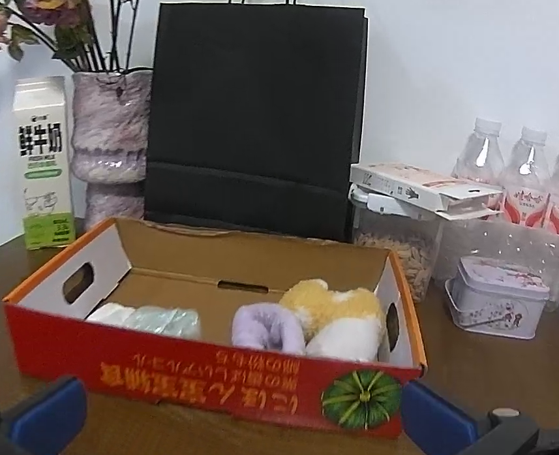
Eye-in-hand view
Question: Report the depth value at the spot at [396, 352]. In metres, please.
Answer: Looks like 0.386 metres.

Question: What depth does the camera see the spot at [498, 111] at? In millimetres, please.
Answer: I'd estimate 561 millimetres.

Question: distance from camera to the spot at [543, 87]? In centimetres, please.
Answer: That's 53.4 centimetres.

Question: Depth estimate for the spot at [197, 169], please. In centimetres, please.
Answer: About 57.1 centimetres.

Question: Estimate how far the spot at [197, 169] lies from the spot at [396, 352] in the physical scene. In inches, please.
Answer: Just about 12.6 inches.

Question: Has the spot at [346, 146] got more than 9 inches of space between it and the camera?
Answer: yes

